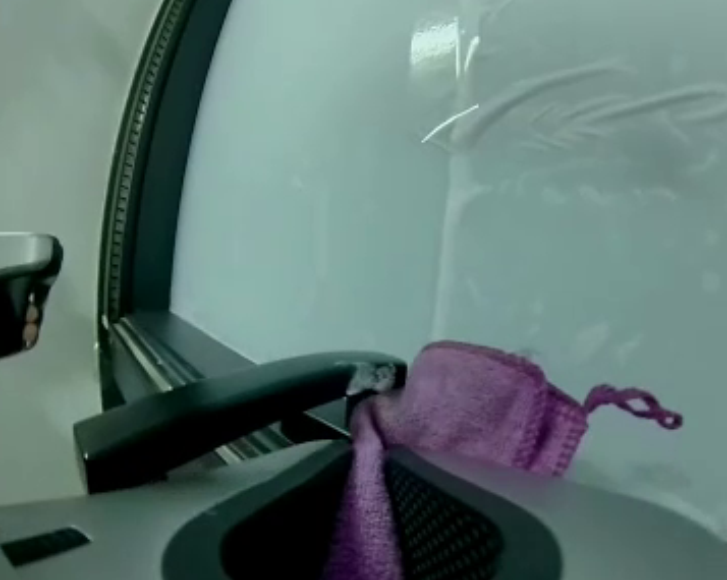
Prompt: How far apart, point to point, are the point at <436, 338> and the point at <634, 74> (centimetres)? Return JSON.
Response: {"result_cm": 16.9}

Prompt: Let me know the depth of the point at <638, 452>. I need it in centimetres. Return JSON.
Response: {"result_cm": 9.8}

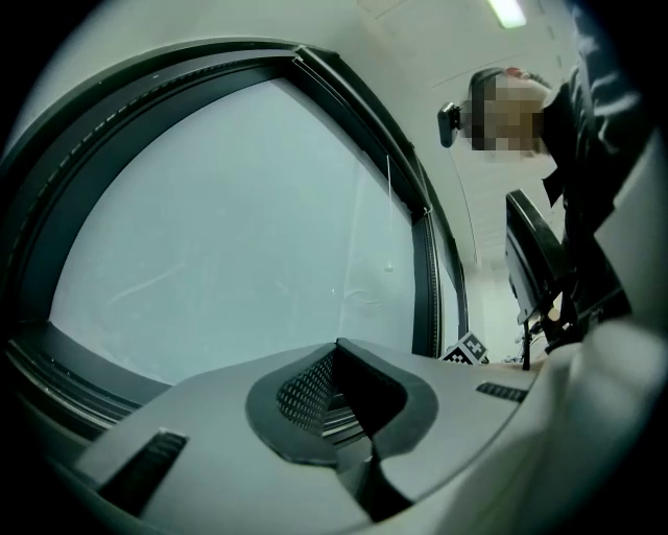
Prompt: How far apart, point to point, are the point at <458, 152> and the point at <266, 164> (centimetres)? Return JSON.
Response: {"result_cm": 161.4}

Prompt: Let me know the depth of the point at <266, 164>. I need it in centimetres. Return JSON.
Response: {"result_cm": 23.1}

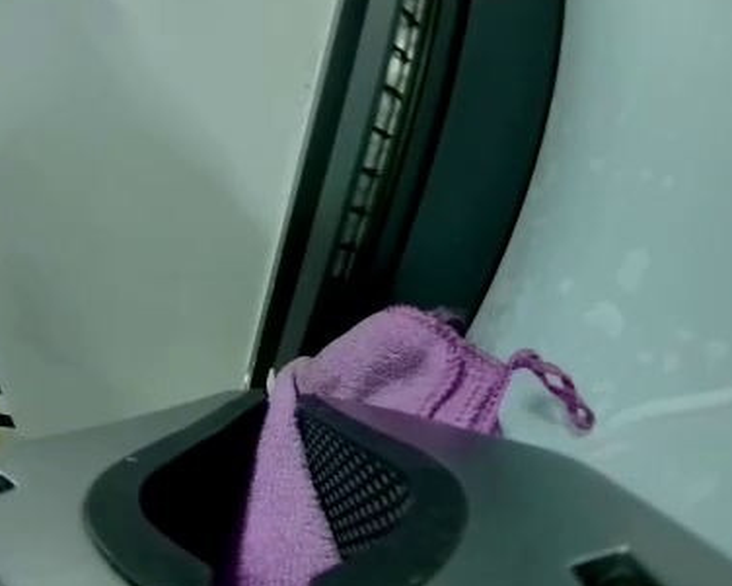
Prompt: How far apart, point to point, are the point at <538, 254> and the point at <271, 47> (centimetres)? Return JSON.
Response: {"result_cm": 19.0}

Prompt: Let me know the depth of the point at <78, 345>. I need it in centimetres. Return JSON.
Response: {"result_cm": 18.4}

